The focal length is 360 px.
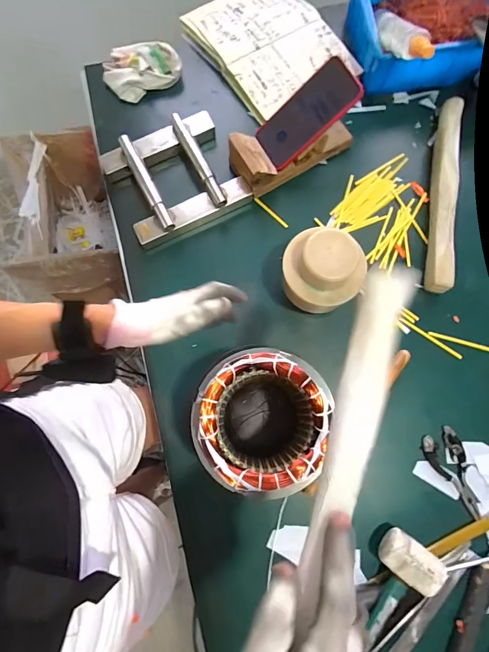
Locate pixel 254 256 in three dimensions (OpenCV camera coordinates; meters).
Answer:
(0.017, -0.113, 0.582)

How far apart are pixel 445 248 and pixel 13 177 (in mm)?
1497

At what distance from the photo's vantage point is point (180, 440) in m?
0.549

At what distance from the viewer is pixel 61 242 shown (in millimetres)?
1167

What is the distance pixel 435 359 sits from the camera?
54.6 cm

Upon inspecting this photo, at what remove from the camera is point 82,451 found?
0.429m

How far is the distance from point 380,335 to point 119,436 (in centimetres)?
42.4

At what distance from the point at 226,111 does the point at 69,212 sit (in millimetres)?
780

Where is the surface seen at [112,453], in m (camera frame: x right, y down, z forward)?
(-0.190, 0.184, 0.515)

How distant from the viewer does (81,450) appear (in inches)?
16.91

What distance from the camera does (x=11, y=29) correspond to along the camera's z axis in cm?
134.7

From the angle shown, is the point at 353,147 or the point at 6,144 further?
the point at 6,144

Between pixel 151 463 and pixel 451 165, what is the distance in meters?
1.098

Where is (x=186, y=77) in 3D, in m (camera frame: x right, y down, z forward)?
(-0.104, -0.445, 0.638)

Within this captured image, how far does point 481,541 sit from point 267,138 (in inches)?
26.21

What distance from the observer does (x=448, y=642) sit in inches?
17.93

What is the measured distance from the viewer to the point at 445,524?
1.598ft

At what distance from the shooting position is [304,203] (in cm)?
59.9

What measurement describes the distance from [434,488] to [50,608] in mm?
475

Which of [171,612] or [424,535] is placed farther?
[171,612]

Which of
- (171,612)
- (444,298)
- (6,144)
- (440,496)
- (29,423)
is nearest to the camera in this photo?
(29,423)

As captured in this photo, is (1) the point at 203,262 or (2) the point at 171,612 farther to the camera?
(2) the point at 171,612

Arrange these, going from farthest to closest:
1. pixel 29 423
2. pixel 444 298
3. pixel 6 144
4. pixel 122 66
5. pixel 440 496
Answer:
pixel 6 144 → pixel 122 66 → pixel 444 298 → pixel 440 496 → pixel 29 423
